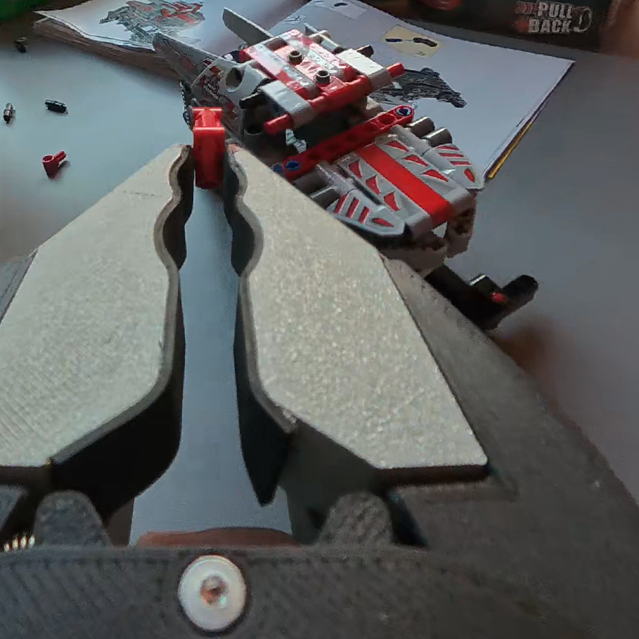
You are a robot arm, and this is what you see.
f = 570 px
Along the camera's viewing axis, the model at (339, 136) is 19.4 centimetres out.
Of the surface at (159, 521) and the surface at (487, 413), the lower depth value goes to the surface at (487, 413).
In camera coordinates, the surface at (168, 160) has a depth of 11.6 centimetres.
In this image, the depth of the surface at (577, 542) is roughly 6.9 centimetres.
